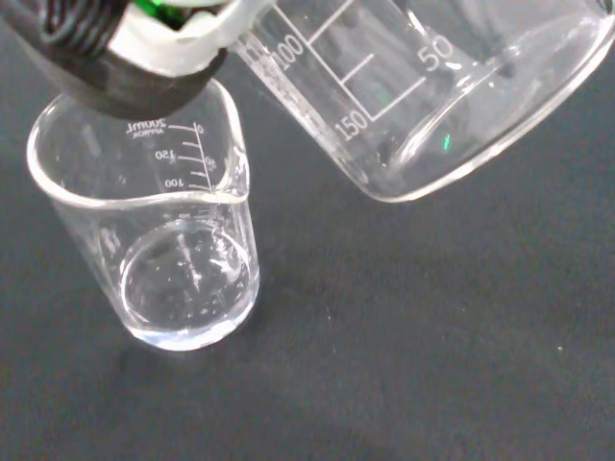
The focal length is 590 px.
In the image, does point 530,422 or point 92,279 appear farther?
point 92,279

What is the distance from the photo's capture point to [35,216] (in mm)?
300

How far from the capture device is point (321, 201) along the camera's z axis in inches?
11.89

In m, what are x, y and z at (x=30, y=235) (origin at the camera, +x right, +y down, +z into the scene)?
(-0.138, 0.002, 0.293)

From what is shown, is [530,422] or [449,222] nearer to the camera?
[530,422]

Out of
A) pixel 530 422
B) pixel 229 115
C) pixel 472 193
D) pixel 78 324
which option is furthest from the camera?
pixel 229 115

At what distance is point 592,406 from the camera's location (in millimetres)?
234

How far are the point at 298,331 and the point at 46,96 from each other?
220mm

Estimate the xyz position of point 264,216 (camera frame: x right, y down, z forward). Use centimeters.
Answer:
(-2.3, -0.8, 29.7)

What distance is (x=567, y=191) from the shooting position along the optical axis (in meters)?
0.302

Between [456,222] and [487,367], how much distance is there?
77mm

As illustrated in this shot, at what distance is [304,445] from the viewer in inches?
8.95

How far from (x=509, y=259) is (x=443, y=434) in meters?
0.092

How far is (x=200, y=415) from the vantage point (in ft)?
0.772

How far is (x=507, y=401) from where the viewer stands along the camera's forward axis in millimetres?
236

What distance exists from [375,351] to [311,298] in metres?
0.038

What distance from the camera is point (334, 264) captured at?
0.278 meters
